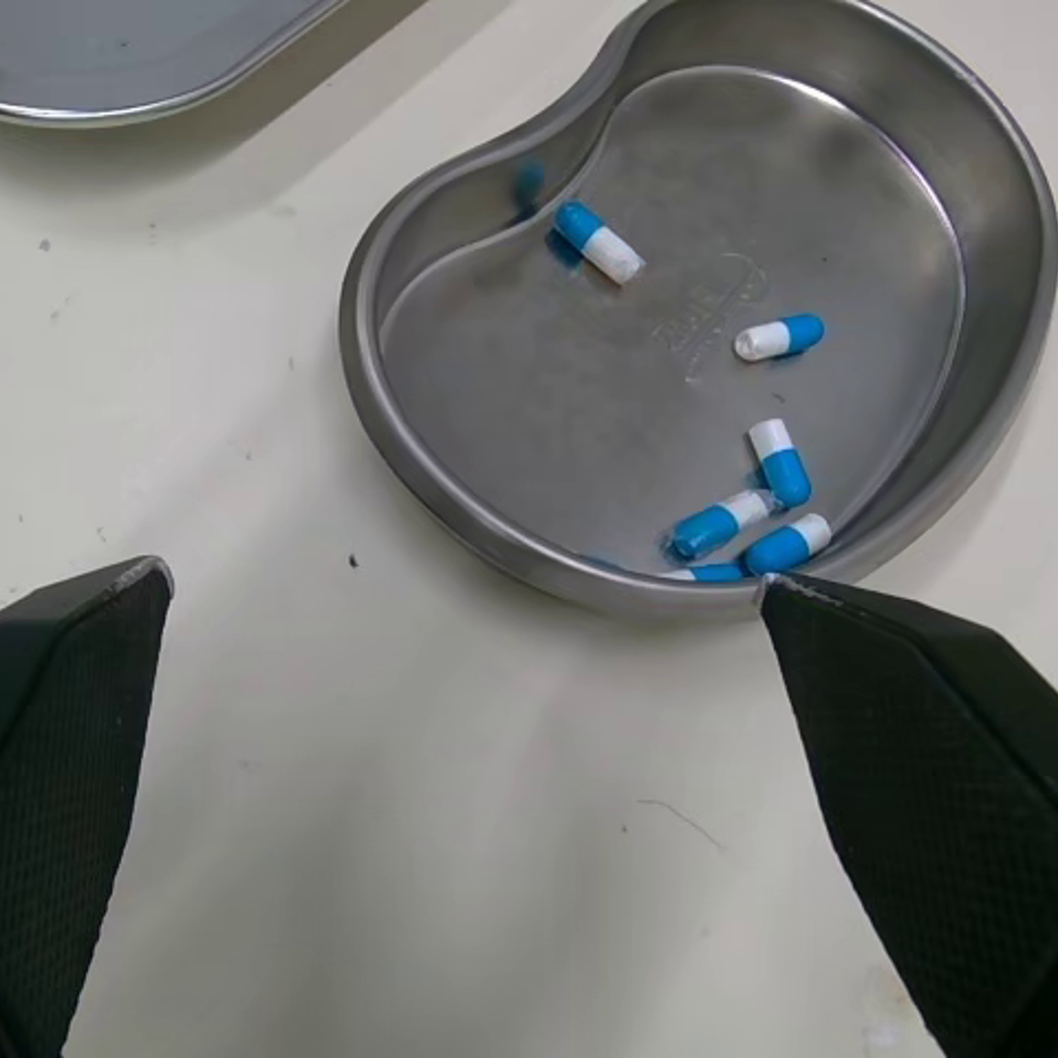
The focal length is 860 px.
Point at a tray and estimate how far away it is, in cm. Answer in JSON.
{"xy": [796, 155], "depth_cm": 20.6}
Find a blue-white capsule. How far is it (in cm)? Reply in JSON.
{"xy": [783, 468], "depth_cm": 17.0}
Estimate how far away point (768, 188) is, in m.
0.202
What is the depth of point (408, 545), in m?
0.163
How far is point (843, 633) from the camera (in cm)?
8.5
